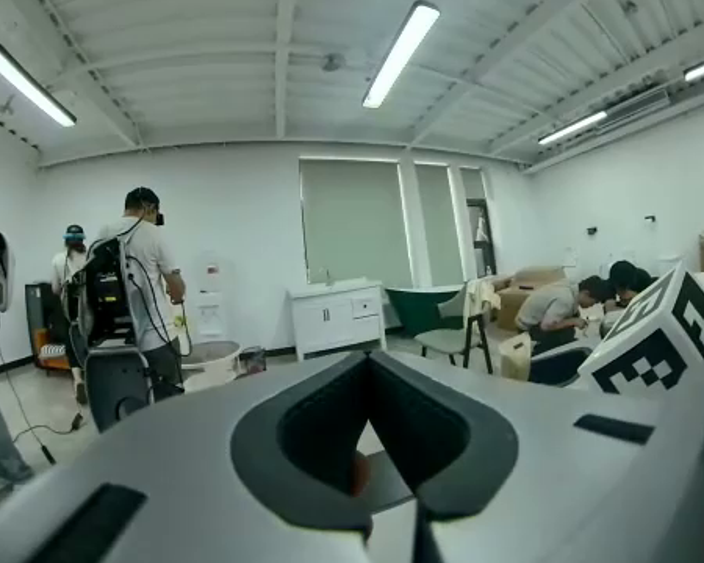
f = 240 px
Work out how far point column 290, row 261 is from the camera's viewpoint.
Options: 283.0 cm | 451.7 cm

283.0 cm

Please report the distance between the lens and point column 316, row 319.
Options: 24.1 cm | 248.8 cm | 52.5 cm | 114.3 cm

248.8 cm

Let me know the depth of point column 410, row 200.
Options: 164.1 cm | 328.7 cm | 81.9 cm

328.7 cm

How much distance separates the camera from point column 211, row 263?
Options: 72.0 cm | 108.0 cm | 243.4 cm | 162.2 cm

243.4 cm

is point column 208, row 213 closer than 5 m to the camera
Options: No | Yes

Yes

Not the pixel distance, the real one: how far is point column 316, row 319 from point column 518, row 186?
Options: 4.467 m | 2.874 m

4.467 m

